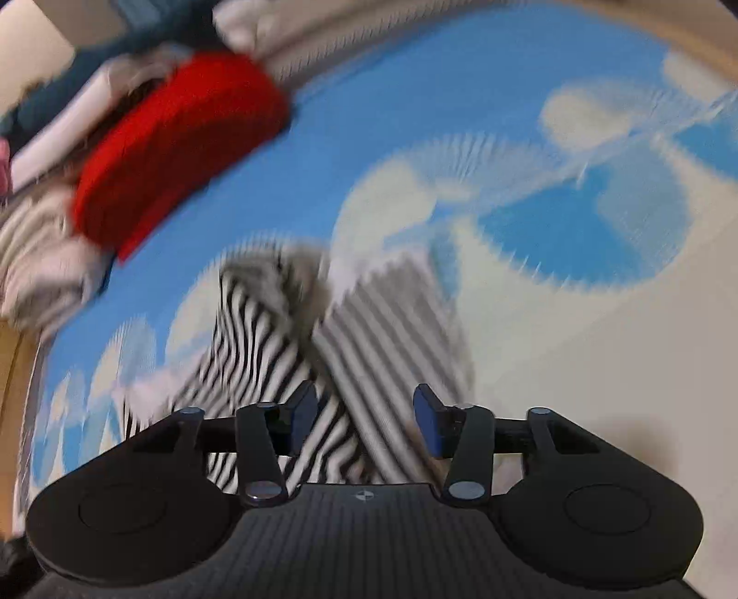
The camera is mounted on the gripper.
what depth is the spot at pixel (357, 191) at
Answer:
about 17.6 inches
what depth is the spot at pixel (360, 251) at
Answer:
about 15.2 inches
what depth is the spot at pixel (321, 143) at
Answer:
about 22.3 inches
